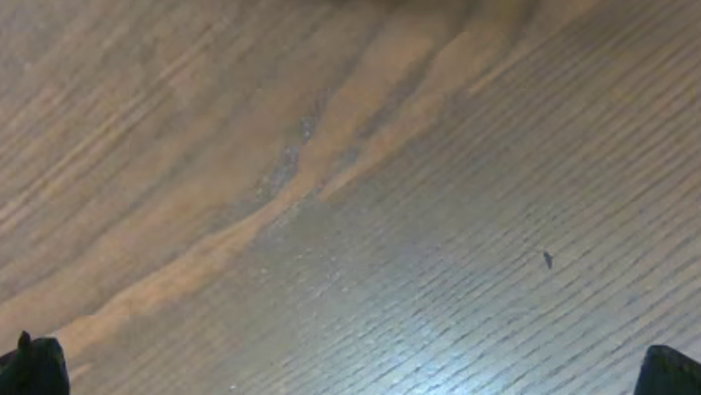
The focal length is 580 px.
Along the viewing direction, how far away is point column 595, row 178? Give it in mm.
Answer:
225 mm
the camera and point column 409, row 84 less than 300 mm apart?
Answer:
yes
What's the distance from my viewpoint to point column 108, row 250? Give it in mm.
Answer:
269 mm
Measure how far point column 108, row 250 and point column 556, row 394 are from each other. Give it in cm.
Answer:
20.7 cm
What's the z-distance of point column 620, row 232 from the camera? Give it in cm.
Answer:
22.5 cm
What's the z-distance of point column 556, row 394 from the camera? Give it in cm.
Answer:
23.5 cm
